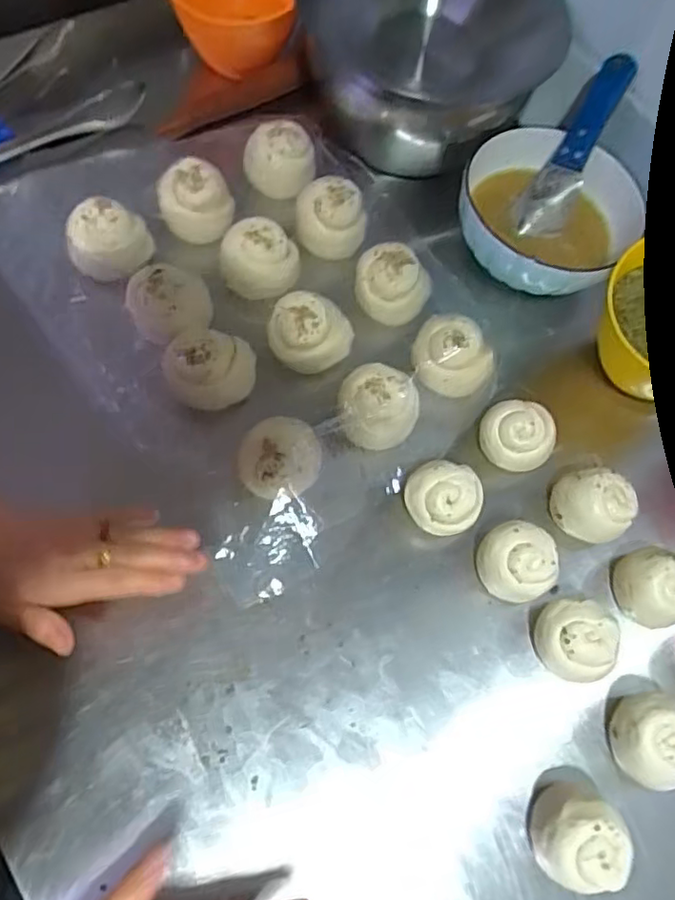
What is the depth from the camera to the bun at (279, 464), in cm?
49.8
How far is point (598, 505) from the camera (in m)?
0.497
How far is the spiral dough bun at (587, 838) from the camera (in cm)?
41.2
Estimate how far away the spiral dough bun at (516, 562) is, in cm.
49.6
